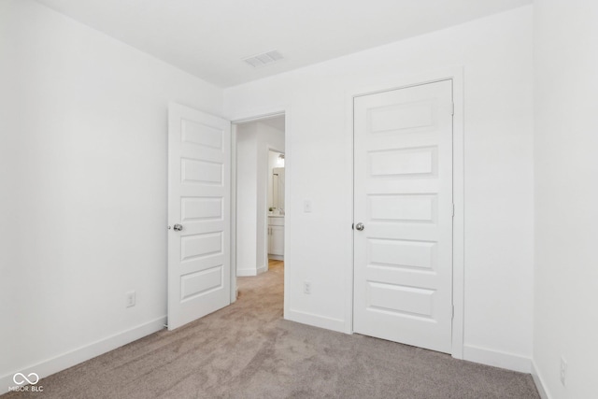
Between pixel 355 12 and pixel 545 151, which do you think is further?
pixel 355 12

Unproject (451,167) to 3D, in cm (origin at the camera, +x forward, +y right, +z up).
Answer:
(220, 117, 24)

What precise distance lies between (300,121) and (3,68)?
2.14 m

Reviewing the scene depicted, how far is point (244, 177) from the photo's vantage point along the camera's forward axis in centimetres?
481

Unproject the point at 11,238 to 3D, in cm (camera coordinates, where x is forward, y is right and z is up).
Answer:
(181, -181, -25)

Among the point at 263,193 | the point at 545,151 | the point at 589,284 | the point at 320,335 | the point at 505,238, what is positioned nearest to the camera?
the point at 589,284

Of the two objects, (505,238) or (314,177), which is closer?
(505,238)

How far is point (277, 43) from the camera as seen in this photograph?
2445 millimetres

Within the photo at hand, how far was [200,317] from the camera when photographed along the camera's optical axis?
9.61 ft

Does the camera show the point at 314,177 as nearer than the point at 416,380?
No

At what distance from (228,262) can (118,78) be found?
2.09 meters

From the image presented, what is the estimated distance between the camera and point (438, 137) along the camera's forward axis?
7.37ft

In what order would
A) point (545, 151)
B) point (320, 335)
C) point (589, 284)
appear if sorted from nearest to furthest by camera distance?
1. point (589, 284)
2. point (545, 151)
3. point (320, 335)

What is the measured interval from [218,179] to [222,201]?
0.81ft

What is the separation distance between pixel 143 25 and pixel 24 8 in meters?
0.69

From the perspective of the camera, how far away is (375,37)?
2367mm

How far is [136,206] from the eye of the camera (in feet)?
8.29

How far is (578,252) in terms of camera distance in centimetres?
122

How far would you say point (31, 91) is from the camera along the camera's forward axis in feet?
6.26

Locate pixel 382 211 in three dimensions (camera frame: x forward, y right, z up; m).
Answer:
(2.46, 0.72, -0.10)

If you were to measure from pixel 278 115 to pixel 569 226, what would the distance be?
8.18ft

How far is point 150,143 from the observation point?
8.69 feet

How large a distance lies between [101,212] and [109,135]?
0.62m
